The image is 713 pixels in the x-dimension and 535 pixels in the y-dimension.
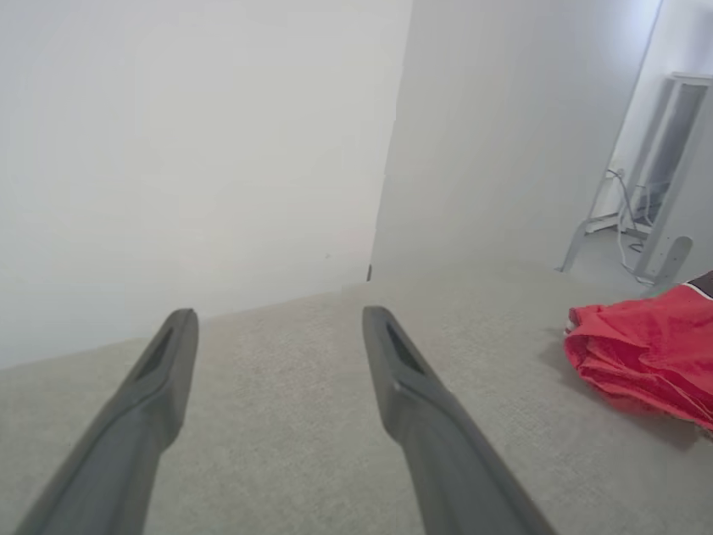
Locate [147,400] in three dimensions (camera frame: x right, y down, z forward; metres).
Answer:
(-0.038, 0.024, 0.069)

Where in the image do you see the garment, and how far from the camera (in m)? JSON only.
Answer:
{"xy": [677, 356], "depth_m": 0.352}

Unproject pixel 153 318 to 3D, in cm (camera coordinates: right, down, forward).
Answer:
(-27.7, 7.0, 53.1)

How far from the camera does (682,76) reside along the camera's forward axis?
6.567 ft

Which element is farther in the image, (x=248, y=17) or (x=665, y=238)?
(x=665, y=238)

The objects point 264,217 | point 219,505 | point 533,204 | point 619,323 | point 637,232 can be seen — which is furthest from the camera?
point 637,232

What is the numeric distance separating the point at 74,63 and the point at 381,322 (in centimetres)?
45.0

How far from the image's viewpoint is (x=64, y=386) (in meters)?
0.25

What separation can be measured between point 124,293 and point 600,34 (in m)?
1.17

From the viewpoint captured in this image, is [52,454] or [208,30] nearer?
[52,454]

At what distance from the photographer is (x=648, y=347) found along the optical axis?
14.24 inches

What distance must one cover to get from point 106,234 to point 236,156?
0.19m

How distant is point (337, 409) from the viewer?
273mm

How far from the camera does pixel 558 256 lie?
137.0cm

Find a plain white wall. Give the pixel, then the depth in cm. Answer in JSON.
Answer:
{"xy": [41, 126], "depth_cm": 37.5}

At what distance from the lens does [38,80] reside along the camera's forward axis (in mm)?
358

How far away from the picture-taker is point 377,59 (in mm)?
632

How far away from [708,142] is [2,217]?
1.63 metres

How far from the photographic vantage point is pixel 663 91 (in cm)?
197.5
